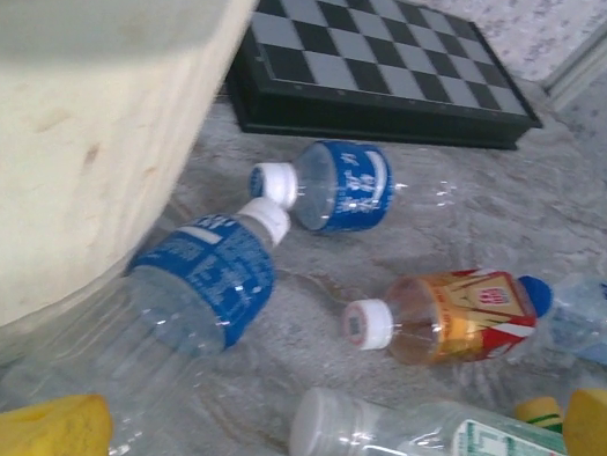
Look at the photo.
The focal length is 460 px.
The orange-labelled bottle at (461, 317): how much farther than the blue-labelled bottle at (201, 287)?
6.4 cm.
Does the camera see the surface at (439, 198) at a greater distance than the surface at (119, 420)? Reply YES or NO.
YES.
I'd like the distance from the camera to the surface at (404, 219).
38.7 cm.
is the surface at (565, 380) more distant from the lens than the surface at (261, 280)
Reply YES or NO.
YES.
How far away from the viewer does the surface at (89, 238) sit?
16.7 cm.
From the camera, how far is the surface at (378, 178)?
30.4 cm.
